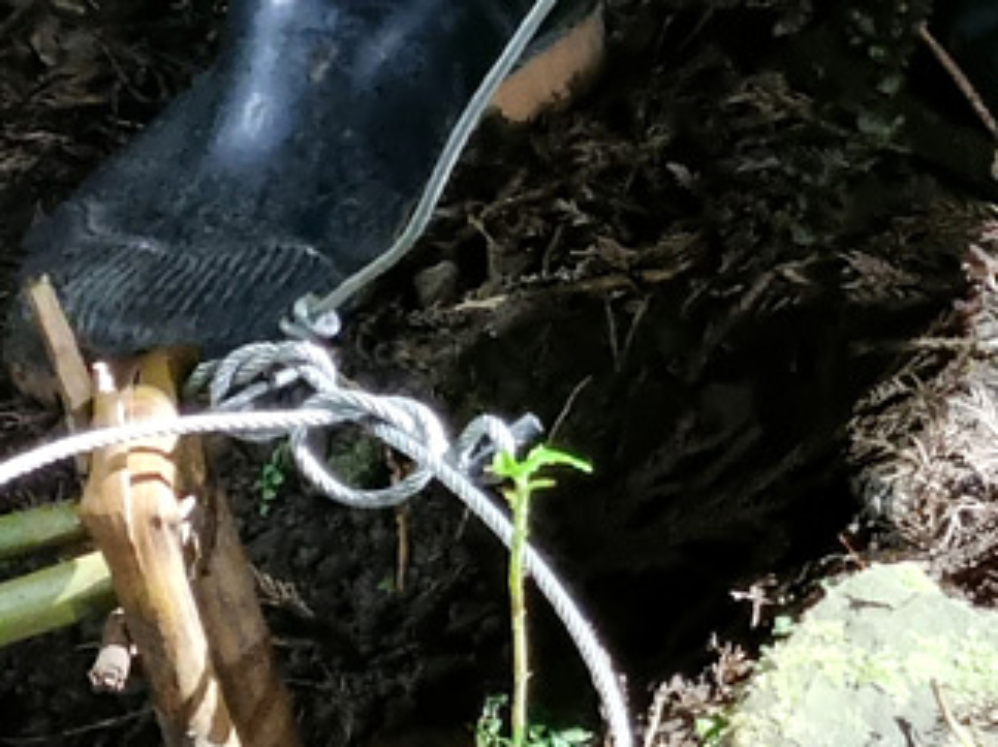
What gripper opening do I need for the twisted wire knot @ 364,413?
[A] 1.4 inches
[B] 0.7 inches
A
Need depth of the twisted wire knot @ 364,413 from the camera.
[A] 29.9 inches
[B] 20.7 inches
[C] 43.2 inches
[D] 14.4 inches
A
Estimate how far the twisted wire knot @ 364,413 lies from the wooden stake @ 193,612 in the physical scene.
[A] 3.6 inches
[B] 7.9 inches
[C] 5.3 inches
A
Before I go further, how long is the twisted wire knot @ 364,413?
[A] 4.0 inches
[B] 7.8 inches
A
